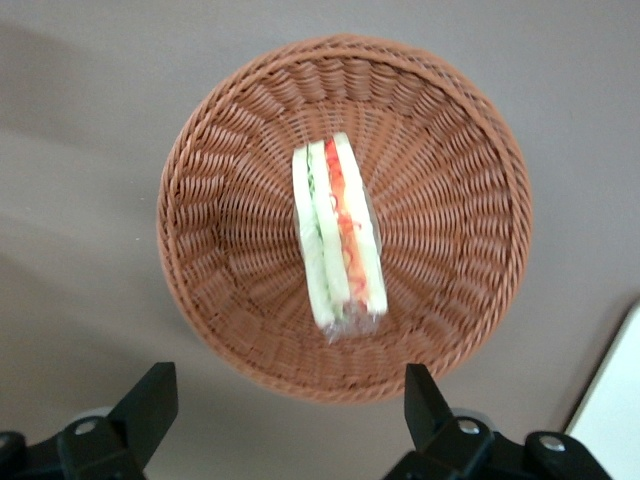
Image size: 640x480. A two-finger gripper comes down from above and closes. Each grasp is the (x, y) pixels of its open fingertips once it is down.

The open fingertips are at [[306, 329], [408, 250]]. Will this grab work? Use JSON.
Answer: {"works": true}

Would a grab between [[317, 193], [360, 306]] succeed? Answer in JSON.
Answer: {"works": false, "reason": "finger_hits_object"}

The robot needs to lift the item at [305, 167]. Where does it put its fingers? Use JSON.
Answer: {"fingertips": [[281, 268], [400, 235]]}

